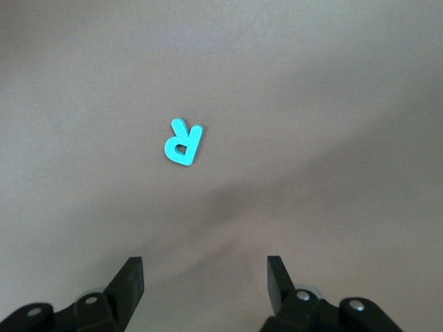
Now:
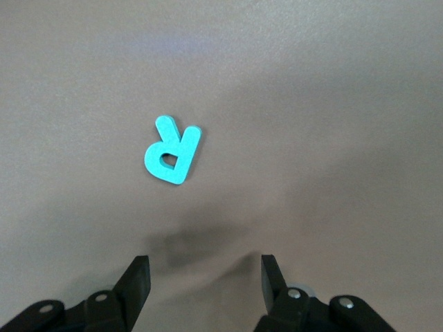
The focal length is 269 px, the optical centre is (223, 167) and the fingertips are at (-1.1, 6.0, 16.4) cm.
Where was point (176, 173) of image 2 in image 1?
[186, 157]
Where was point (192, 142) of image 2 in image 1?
[196, 136]
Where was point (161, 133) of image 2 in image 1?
[175, 131]
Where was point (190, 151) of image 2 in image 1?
[195, 143]
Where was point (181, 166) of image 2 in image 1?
[189, 153]
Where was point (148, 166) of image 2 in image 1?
[167, 153]
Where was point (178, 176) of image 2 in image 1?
[187, 159]
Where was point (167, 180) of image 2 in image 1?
[179, 162]
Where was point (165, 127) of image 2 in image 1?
[178, 126]
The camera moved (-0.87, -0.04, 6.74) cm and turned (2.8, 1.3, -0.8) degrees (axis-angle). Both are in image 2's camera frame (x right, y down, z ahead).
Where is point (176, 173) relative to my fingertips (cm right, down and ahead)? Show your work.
Same point in image 1: (186, 157)
Lens distortion: small
Without the rotation = (186, 157) rotated by (-2.8, -1.3, 0.8) degrees = (180, 170)
Shift in x = 180 - 176 = 4 px, too small to triangulate
Depth ≈ 15.0 cm
Right of the camera = (x - centre x) * depth / focal length = (176 - 223) * 15.0 / 269 = -2.6 cm
Down from the camera = (y - centre y) * depth / focal length = (173 - 167) * 15.0 / 269 = 0.3 cm
From the fingertips = (right, down, depth) - fingertips = (-2.6, 0.3, 15.0) - (-1.1, 6.0, 16.4) = (-1.5, -5.7, -1.4) cm
Between the fingers? no
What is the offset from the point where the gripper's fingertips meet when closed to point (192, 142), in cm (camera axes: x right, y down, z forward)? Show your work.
Same point in image 1: (196, 136)
Lens distortion: small
Without the rotation = (196, 136) rotated by (-2.8, -1.3, 0.8) degrees = (190, 149)
Shift in y = 149 - 142 = 7 px, too small to triangulate
Depth ≈ 14.8 cm
Right of the camera = (x - centre x) * depth / focal length = (192 - 223) * 14.8 / 269 = -1.7 cm
Down from the camera = (y - centre y) * depth / focal length = (142 - 167) * 14.8 / 269 = -1.4 cm
From the fingertips = (right, down, depth) - fingertips = (-1.7, -1.4, 14.8) - (-1.1, 6.0, 16.4) = (-0.6, -7.4, -1.6) cm
Between the fingers? no
